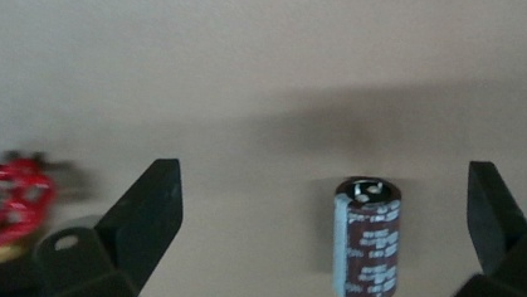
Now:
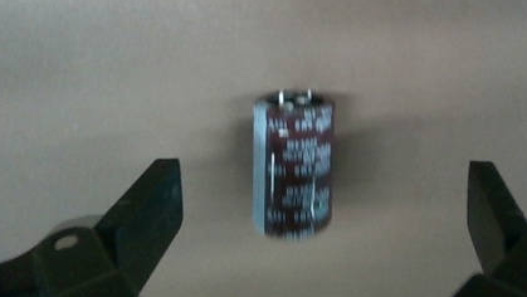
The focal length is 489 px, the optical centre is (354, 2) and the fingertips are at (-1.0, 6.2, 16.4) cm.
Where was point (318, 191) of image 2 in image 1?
[388, 270]
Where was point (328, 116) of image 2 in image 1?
[397, 209]
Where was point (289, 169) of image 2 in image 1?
[365, 253]
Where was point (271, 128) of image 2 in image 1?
[350, 221]
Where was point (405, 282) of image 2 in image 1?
out of view
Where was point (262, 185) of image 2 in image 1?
[342, 263]
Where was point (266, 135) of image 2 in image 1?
[346, 225]
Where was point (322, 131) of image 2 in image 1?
[392, 221]
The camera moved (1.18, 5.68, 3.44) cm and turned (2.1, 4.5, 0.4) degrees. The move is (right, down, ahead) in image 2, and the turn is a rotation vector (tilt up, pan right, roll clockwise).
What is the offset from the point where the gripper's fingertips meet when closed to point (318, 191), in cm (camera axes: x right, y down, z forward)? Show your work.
In image 1: (388, 270)
Lens distortion: small
Corrected for the turn = (388, 270) rotated by (-2.1, -4.5, -0.4) degrees = (352, 293)
Disparity in y = 293 − 191 = 102 px
Pixels from centre = 293 − 2 = 291 px
Depth = (focal length × move down − pixels from centre × move ahead) ÷ disparity = (489 × 5.68 − 291 × 3.44) ÷ 102 = (2777.52 − 1001.04) ÷ 102 = 1776.48 ÷ 102 = 17.4 cm
Right of the camera = (x − centre x) × depth ÷ focal length = (318 − 354) × 17.4 ÷ 489 = -1.3 cm
Down from the camera = (y − centre y) × depth ÷ focal length = (191 − 2) × 17.4 ÷ 489 = 6.7 cm
From the fingertips = (right, down, depth) − fingertips = (-1.3, 6.7, 17.4) − (-1.0, 6.2, 16.4) = (-0.3, 0.5, 1.0) cm
Between the fingers? maybe
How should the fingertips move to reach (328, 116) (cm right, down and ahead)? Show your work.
In image 1: (397, 209)
Lens distortion: small
Corrected for the turn = (397, 209) rotated by (-2.1, -4.5, -0.4) degrees = (360, 229)
Disparity in y = 229 − 116 = 113 px
Pixels from centre = 229 − 2 = 227 px
Depth = (focal length × move down − pixels from centre × move ahead) ÷ disparity = (489 × 5.68 − 227 × 3.44) ÷ 113 = (2777.52 − 780.88) ÷ 113 = 1996.64 ÷ 113 = 17.7 cm
Right of the camera = (x − centre x) × depth ÷ focal length = (328 − 354) × 17.7 ÷ 489 = -0.9 cm
Down from the camera = (y − centre y) × depth ÷ focal length = (116 − 2) × 17.7 ÷ 489 = 4.1 cm
From the fingertips = (right, down, depth) − fingertips = (-0.9, 4.1, 17.7) − (-1.0, 6.2, 16.4) = (0.1, -2.1, 1.3) cm
Between the fingers? no
